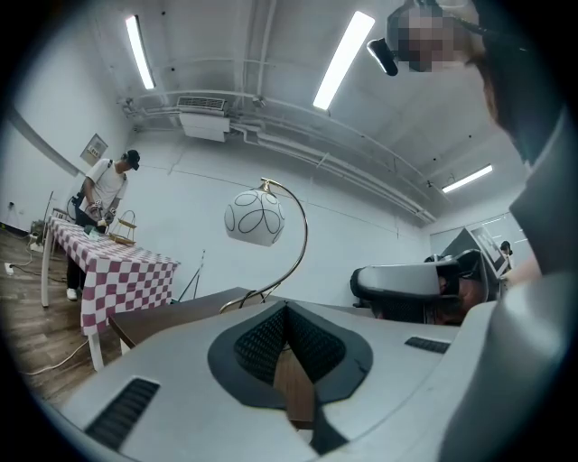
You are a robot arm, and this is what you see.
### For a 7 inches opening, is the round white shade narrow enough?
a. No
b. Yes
b

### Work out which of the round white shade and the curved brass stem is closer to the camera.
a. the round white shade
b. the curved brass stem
a

